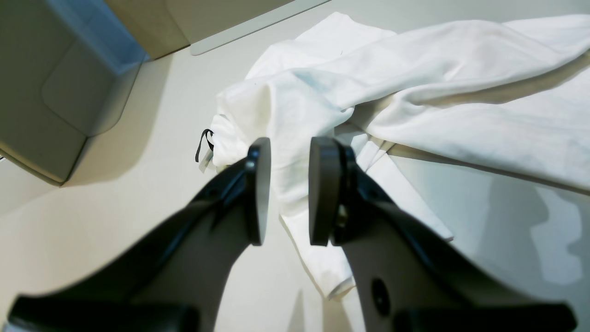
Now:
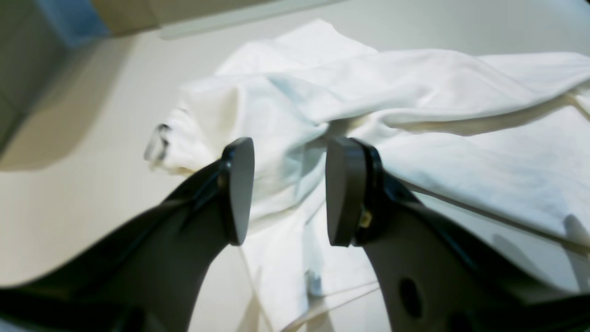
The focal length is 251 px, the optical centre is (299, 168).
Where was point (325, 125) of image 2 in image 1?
[351, 110]
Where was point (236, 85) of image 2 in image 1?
[266, 82]
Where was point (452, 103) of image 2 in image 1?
[479, 72]
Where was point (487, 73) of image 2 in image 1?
[514, 37]
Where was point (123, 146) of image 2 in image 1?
[173, 153]
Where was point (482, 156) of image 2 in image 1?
[516, 121]
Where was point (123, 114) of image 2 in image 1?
[170, 125]
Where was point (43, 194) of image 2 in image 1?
[114, 200]
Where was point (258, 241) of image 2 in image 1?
[300, 222]
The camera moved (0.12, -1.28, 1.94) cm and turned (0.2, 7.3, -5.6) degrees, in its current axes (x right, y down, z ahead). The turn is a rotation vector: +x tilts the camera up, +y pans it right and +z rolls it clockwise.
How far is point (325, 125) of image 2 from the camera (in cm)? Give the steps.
Match in image 1: (351, 110)
Lens distortion: small
With the camera's turn undone = (351, 110) rotated by (-0.2, -7.3, 5.6) degrees = (324, 116)
Shift in y = 116 - 125 = -9 px, too small to triangulate
Depth ≈ 22.4 cm
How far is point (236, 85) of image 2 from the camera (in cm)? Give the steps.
Match in image 1: (266, 82)
Lens distortion: small
With the camera's turn undone = (266, 82) rotated by (-0.2, -7.3, 5.6) degrees = (242, 77)
Shift in y = 77 - 85 = -8 px, too small to triangulate
Depth ≈ 20.4 cm
